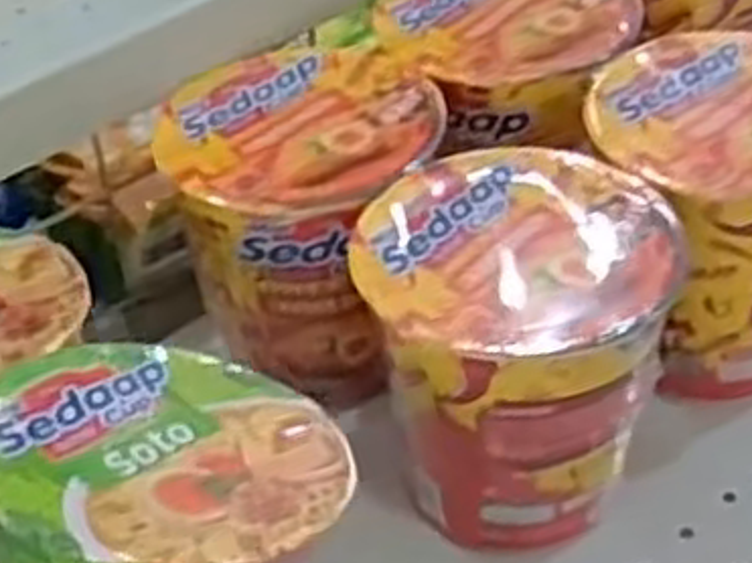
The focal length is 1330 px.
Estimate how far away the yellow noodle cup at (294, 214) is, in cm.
52.4
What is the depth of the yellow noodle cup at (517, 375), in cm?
47.1
